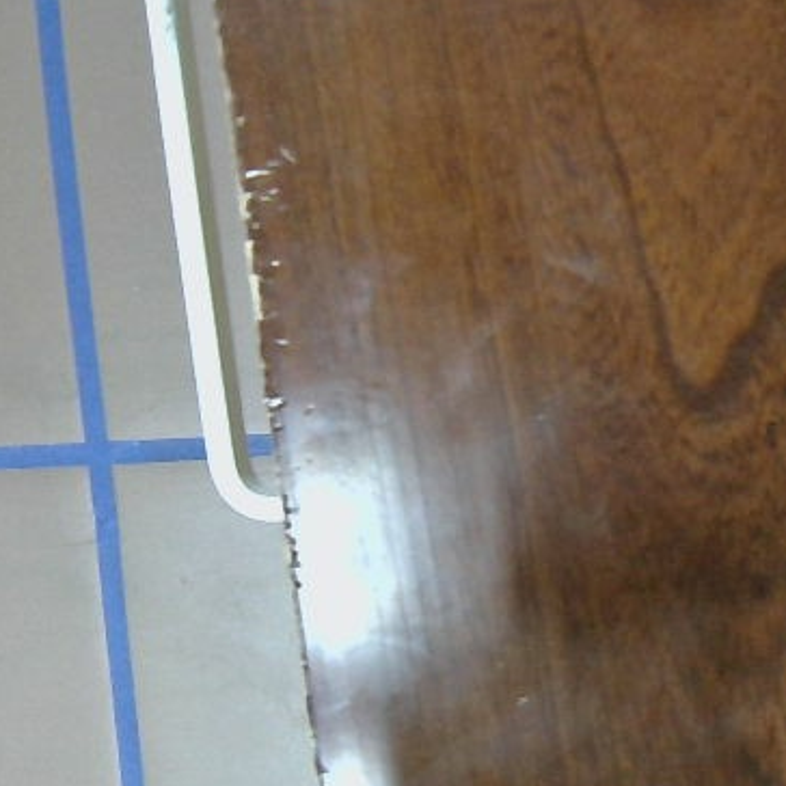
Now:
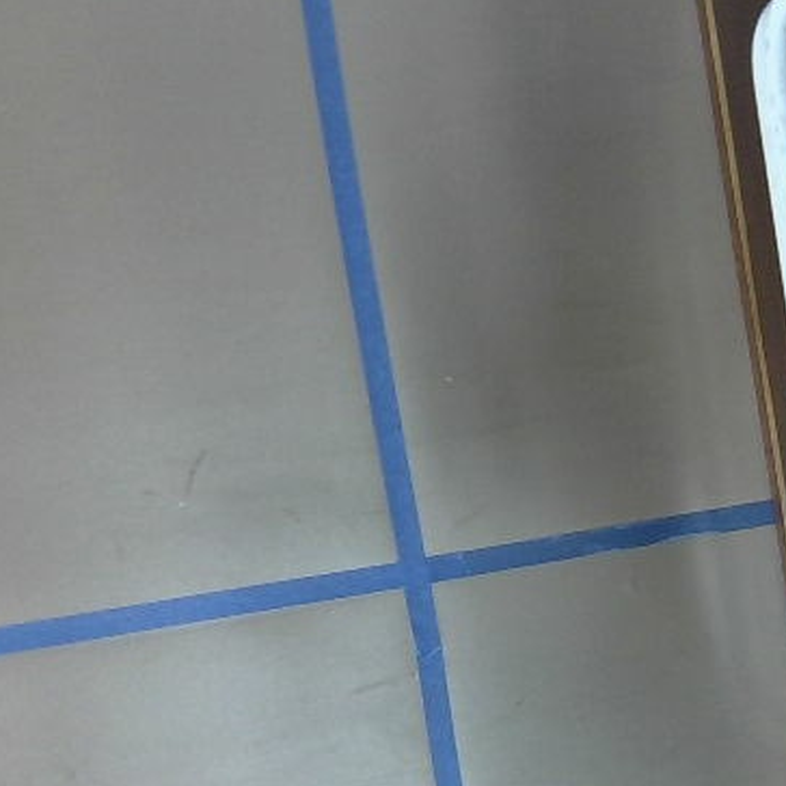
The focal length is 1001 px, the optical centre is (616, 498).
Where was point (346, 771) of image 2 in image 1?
[30, 618]
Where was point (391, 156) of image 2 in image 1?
[99, 95]
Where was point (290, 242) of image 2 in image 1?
[11, 163]
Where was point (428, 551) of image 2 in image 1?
[109, 436]
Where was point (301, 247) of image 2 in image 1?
[19, 167]
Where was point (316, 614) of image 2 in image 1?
[13, 479]
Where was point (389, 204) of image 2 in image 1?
[94, 135]
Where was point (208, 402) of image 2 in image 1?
out of view
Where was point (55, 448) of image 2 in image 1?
out of view
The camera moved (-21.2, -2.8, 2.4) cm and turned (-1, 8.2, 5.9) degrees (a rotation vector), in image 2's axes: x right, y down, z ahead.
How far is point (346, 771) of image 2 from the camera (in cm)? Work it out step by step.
Same point in image 1: (30, 618)
Lens distortion: small
With the camera's turn undone = (30, 618) rotated by (1, -8.2, -5.9) degrees = (-162, 685)
Disparity in x = -162 - 346 = -508 px
Pixels from centre = -162 - 616 = -778 px
Depth = (focal length × move right - pixels from centre × move ahead) / disparity = (1001 × (-21.2) - (-778) × 2.4) / (-508) = (-21221.2 - (-1867.2)) / (-508) = -19354 / (-508) = 38.1 cm
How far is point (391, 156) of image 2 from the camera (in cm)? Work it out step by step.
Same point in image 1: (99, 95)
Lens distortion: small
With the camera's turn undone = (99, 95) rotated by (1, -8.2, -5.9) degrees = (-149, 104)
Disparity in x = -149 - 391 = -540 px
Pixels from centre = -149 - 616 = -765 px
Depth = (focal length × move right - pixels from centre × move ahead) / disparity = (1001 × (-21.2) - (-765) × 2.4) / (-540) = (-21221.2 - (-1836)) / (-540) = -19385.2 / (-540) = 35.9 cm
